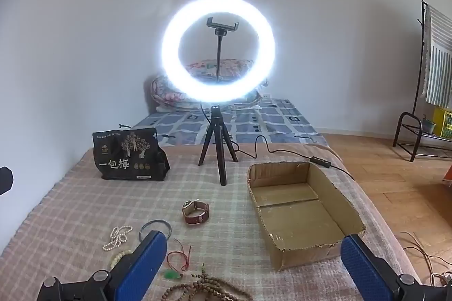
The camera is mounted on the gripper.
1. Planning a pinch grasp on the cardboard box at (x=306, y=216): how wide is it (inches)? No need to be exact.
7 in
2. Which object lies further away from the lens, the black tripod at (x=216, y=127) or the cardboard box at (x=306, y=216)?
the black tripod
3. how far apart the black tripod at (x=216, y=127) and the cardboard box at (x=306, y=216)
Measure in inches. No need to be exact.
12 in
